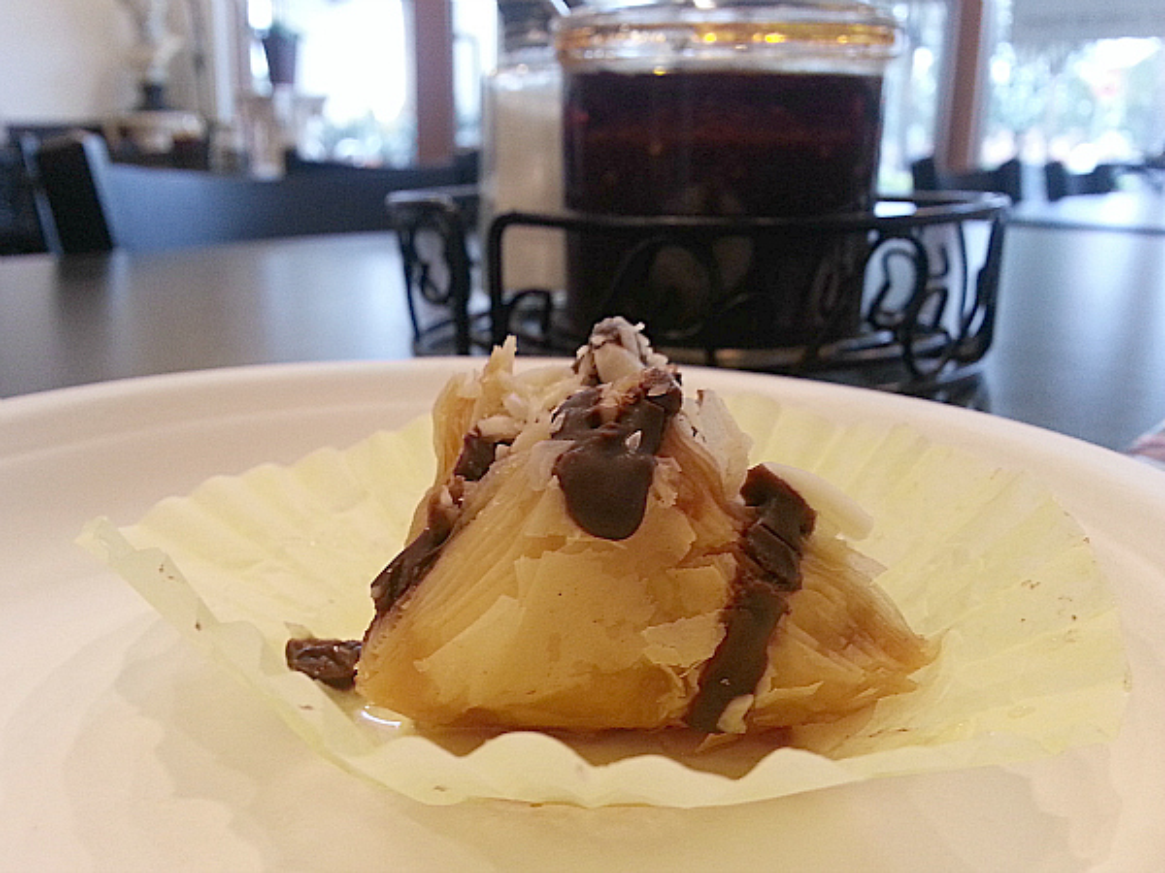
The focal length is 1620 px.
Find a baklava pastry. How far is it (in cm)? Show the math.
Position in the image: (624, 567)
Opposite edges: (414, 528), (931, 645)
Size in the image = sqrt((931 - 414)^2 + (645 - 528)^2) = 530 px
Real size ≈ 5.7 cm
Distance from the camera = focal length * real size / size in the image = 1620 * 5.7 / 530 = 17.4 cm
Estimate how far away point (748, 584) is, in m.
0.176
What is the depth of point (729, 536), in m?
0.176
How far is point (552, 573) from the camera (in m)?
0.171
